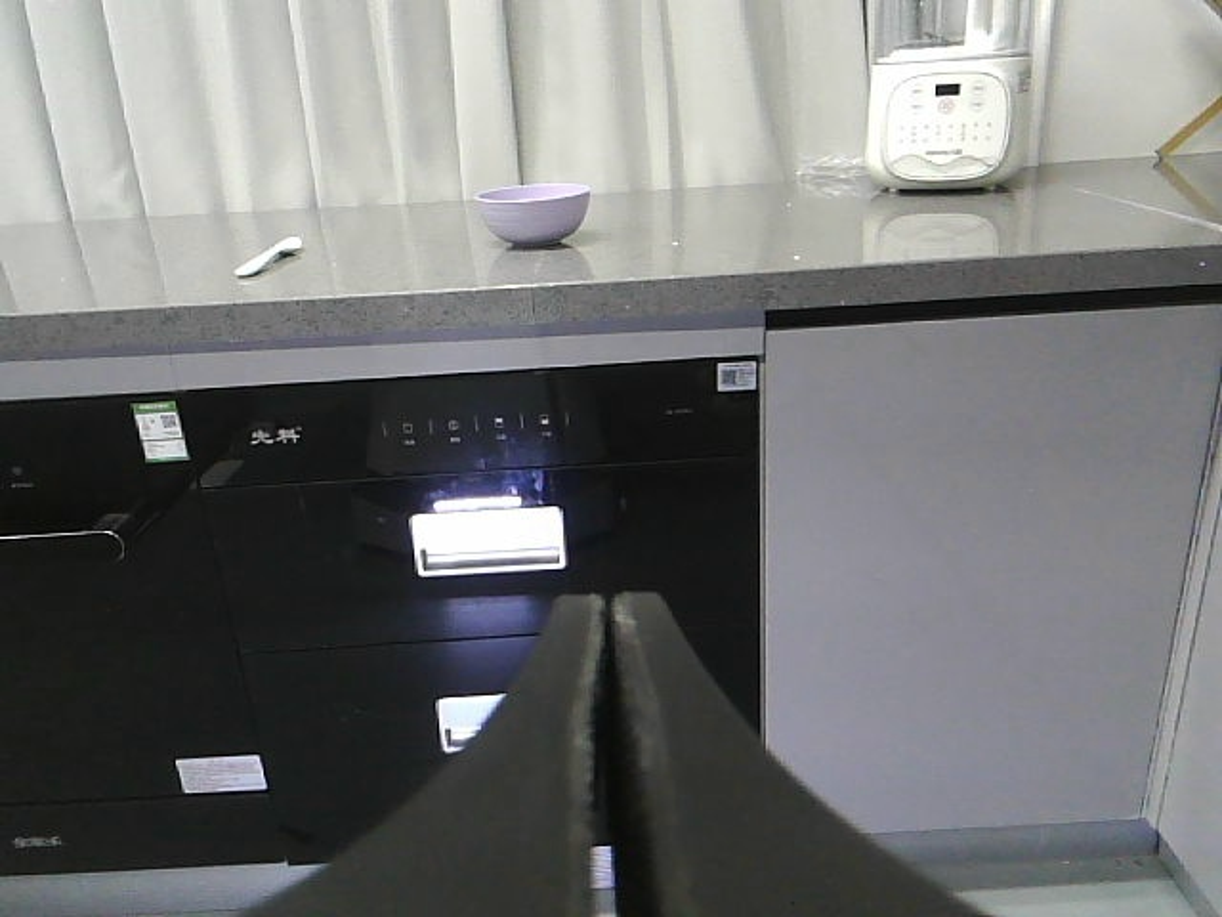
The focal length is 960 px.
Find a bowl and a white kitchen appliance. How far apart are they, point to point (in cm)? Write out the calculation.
Bowl: pixel (527, 214), depth ~ 104.4 cm
White kitchen appliance: pixel (948, 58), depth ~ 120.8 cm
Difference across the image ~ 55.8 cm
Depth difference = 120.8 - 104.4 = 16.4 cm
Straight-line distance = sqrt(difference across the image**2 + depth difference**2) = sqrt(55.8**2 + 16.4**2) = 58.2 cm
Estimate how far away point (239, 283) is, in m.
0.996
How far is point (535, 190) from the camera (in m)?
1.158
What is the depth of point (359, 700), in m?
1.113
